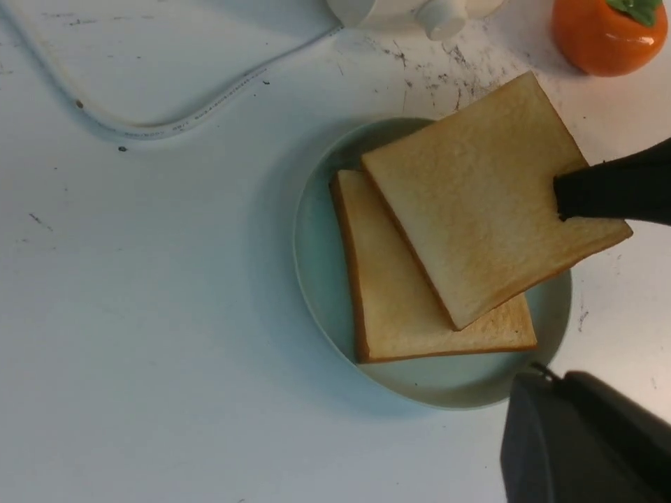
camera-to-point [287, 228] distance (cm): 37.5
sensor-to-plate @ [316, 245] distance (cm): 37.7
